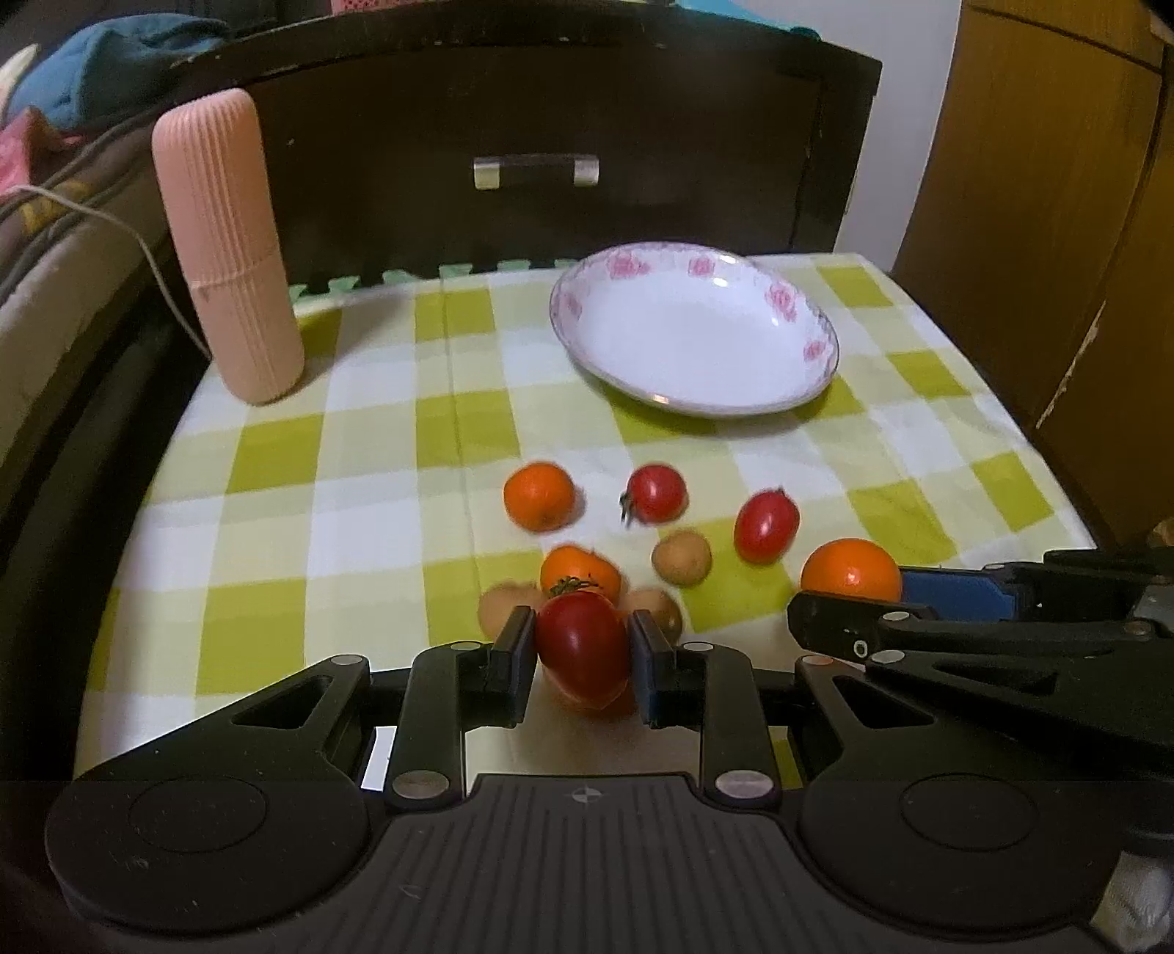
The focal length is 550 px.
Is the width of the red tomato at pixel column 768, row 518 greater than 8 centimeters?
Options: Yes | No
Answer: No
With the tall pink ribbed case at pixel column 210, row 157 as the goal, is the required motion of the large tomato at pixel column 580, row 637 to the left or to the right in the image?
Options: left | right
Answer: left
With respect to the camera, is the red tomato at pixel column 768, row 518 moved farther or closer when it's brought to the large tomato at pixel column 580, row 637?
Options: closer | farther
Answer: closer
